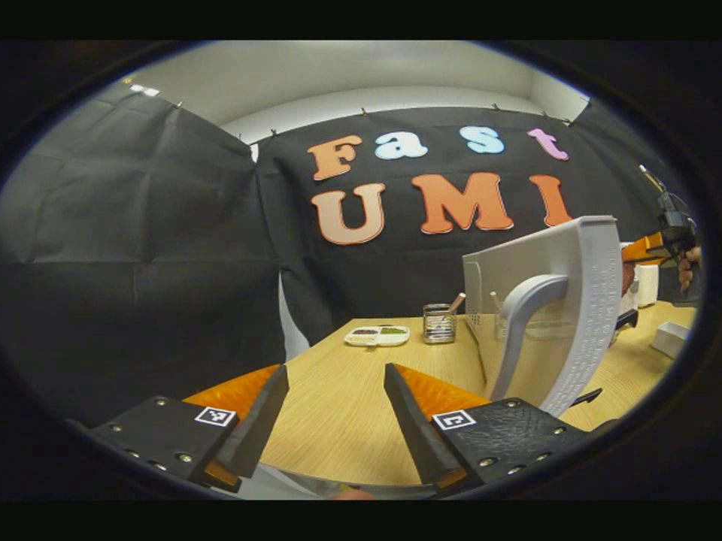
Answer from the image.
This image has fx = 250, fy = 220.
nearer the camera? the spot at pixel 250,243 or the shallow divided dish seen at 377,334 shallow divided dish seen at 377,334
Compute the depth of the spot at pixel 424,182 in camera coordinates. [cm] 94.0
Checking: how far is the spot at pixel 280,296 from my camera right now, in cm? 111.6
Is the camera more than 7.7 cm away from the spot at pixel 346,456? yes
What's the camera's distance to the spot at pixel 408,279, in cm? 96.7
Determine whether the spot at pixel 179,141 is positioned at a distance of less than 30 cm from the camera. no
